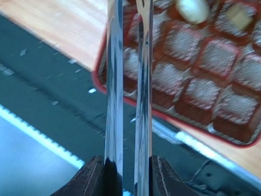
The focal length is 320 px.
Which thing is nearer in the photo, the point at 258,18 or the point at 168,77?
the point at 258,18

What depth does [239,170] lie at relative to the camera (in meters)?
0.388

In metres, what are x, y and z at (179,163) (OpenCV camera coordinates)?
(0.061, 0.083, 0.405)

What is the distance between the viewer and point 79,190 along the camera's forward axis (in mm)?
96

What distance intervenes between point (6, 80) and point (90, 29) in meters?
0.145

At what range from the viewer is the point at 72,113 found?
428mm

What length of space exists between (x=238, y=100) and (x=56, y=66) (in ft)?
0.747

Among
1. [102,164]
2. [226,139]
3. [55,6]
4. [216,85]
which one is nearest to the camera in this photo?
[102,164]

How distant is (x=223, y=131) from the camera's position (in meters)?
0.336

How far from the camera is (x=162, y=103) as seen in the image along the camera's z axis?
0.371 m

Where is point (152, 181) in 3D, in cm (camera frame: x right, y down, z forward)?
(0.7, 2.8, 10.6)

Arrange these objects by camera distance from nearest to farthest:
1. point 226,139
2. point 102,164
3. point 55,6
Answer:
1. point 102,164
2. point 226,139
3. point 55,6

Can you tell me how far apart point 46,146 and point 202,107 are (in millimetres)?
225

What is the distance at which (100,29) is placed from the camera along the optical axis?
0.394 meters

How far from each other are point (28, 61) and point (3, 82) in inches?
2.06

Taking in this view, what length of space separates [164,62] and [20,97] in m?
0.208

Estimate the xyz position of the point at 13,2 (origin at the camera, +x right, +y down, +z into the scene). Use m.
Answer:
(-0.149, -0.120, 0.418)

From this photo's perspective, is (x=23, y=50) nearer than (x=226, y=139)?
No

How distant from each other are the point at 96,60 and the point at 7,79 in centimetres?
13.7

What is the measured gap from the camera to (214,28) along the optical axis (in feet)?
1.135

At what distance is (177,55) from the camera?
14.36 inches

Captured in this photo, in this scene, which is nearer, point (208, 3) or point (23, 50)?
point (208, 3)

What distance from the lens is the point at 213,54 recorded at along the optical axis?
1.163 ft
